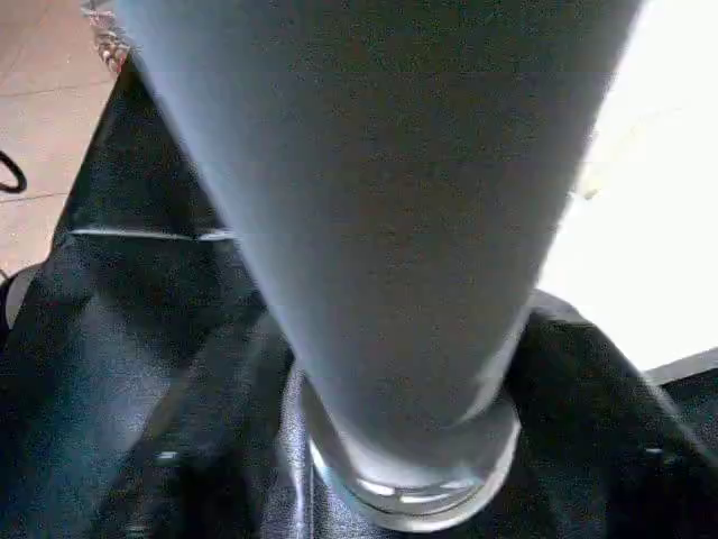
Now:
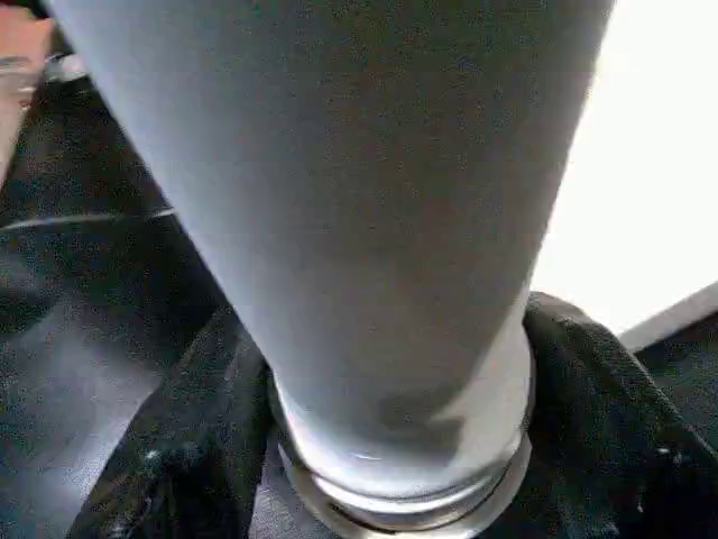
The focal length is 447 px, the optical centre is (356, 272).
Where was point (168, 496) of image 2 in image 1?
on the gripper
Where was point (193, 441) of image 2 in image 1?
on the gripper
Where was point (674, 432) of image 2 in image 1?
on the gripper
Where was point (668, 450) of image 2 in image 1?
on the gripper
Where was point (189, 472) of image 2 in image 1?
on the gripper
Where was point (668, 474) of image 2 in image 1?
on the gripper
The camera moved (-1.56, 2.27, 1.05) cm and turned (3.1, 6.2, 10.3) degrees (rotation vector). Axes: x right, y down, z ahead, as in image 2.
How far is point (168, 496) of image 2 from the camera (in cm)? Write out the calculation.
Same point in image 1: it moves with the camera, so can't triangulate
Depth by eye: about 5.9 cm
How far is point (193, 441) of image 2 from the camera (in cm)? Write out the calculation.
Same point in image 1: it moves with the camera, so can't triangulate
Depth by eye: about 6.2 cm
